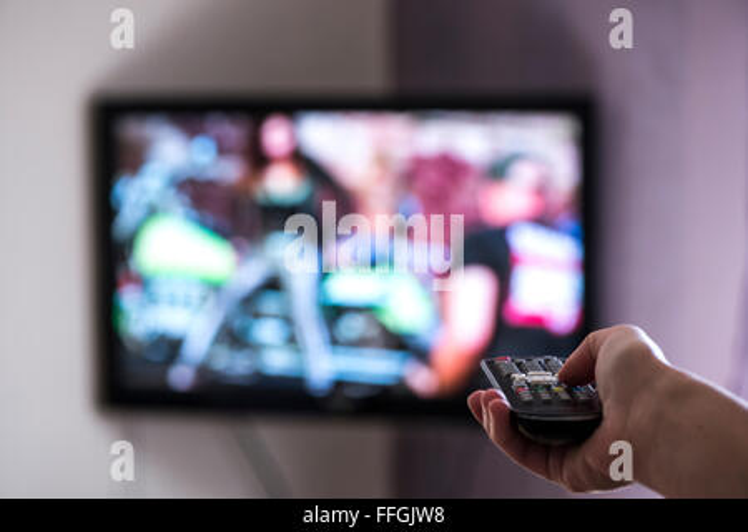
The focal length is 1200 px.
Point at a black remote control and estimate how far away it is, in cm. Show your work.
Location: (544, 399)
Endpoints: (484, 359), (592, 431)
Size in pixels = sqrt((592 - 484)^2 + (431 - 359)^2) = 130 px
Physical size ≈ 7.5 cm
Distance from the camera = focal length * physical size / size in pixels = 1200 * 7.5 / 130 = 69.2 cm
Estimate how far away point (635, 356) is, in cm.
69.0
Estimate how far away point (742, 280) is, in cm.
103.6
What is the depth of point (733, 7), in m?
1.022
